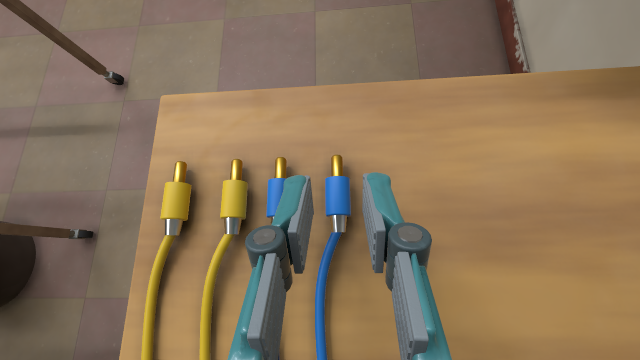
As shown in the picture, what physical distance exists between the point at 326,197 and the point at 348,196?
0.045ft

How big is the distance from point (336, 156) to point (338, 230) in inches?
1.87

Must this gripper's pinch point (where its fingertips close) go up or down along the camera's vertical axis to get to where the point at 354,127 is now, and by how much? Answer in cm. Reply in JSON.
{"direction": "up", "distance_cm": 5.2}

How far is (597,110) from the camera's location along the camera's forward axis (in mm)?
184

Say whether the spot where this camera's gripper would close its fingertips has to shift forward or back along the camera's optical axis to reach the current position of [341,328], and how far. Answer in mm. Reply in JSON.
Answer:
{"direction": "forward", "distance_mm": 28}

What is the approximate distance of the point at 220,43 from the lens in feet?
3.73

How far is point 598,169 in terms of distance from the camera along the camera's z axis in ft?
0.57

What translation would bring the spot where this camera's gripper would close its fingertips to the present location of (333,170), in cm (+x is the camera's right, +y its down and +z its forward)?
(0.0, -2.1, 4.3)

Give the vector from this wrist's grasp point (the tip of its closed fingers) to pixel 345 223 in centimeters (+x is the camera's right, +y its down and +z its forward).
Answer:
(0.7, 1.2, 3.5)

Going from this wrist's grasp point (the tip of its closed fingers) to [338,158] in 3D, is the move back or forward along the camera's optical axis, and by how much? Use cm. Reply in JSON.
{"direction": "forward", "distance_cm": 4.4}

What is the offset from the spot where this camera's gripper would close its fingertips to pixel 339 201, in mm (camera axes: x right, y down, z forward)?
(3, -2, 32)

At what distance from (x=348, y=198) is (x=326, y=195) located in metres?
0.01

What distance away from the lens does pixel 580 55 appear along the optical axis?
2.333ft

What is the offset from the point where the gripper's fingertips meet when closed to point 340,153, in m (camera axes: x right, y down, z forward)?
(0.006, -0.033, 0.057)

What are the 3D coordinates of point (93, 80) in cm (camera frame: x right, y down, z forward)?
(-93.8, -41.2, 114.6)

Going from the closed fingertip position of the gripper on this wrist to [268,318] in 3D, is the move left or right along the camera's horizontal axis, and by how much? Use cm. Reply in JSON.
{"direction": "left", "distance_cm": 2.3}

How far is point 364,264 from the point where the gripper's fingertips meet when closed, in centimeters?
5.6

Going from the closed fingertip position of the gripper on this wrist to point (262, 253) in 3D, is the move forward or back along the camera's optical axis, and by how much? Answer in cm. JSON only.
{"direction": "back", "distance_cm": 3.8}

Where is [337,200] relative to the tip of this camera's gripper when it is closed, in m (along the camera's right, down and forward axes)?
(0.002, -0.002, 0.033)

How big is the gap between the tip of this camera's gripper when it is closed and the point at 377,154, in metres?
0.07
